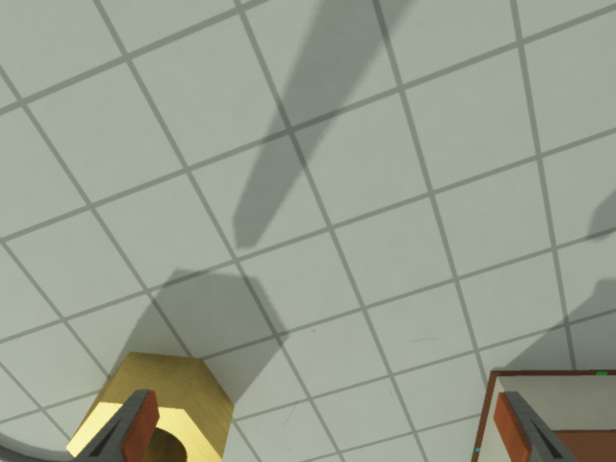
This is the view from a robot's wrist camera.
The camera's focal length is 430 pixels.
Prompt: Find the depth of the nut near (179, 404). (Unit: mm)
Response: 122 millimetres

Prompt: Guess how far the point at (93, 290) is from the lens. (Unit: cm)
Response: 12.9 centimetres

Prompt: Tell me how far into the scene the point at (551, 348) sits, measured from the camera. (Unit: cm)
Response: 13.4 centimetres

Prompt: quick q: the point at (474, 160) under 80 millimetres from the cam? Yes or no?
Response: no

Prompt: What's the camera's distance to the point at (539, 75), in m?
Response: 0.100 metres

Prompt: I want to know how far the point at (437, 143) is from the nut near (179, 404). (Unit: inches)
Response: 3.9 inches

